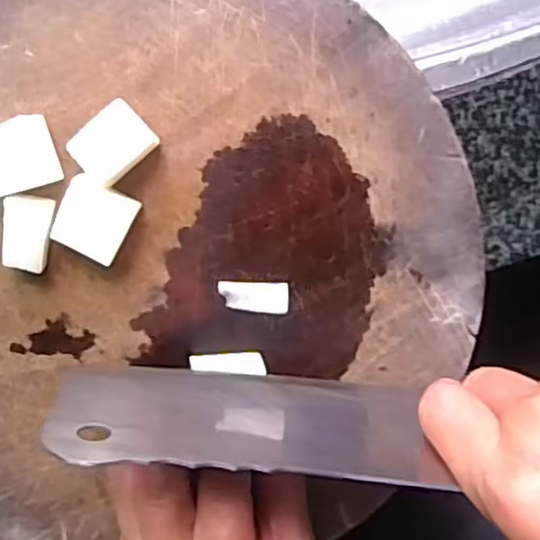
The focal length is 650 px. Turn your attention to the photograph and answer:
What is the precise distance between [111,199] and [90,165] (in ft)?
0.061

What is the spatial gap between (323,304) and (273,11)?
5.35 inches

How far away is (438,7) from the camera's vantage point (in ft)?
1.597

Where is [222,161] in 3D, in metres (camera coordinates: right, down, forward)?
(-0.023, -0.051, 0.302)

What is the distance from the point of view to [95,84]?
0.953 feet

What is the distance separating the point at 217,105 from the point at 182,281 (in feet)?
0.279

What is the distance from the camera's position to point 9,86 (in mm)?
288

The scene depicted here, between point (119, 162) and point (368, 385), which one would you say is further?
point (368, 385)

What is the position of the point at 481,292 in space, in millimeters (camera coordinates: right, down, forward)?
(88, 5, 318)

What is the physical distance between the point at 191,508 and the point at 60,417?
0.211ft

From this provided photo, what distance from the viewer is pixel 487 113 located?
34.2cm

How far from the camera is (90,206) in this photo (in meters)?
0.285

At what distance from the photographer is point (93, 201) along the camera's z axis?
0.935 feet

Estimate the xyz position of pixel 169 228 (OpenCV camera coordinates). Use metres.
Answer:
(-0.048, -0.020, 0.309)

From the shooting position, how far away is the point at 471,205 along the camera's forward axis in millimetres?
308

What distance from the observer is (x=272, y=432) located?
327 mm

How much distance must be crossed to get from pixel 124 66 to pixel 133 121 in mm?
29

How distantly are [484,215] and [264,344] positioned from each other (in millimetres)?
130

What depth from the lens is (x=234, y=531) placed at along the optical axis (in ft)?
0.896
